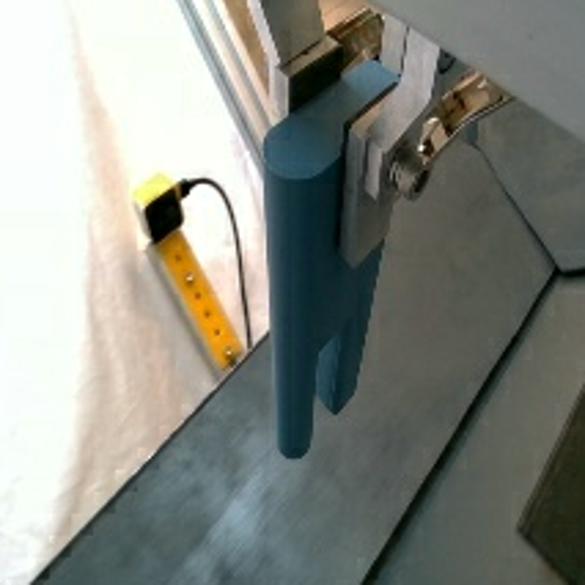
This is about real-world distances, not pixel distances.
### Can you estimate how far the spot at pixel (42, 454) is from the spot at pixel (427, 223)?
As the crow flies, the spot at pixel (427, 223) to the spot at pixel (42, 454) is 48.3 centimetres.

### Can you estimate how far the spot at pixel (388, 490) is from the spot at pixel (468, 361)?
As the crow flies, the spot at pixel (468, 361) to the spot at pixel (388, 490) is 14.1 centimetres.

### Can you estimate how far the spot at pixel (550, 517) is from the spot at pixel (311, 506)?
As the crow flies, the spot at pixel (311, 506) to the spot at pixel (550, 517) is 19.0 centimetres.

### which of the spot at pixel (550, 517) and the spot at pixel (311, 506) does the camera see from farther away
Of the spot at pixel (550, 517) and the spot at pixel (311, 506), the one with the larger depth is the spot at pixel (311, 506).

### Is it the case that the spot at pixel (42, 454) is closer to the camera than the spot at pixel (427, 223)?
yes

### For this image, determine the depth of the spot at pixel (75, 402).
The range from the camera to the spot at pixel (75, 402) is 45.5 centimetres.

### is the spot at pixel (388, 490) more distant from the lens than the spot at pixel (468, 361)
no

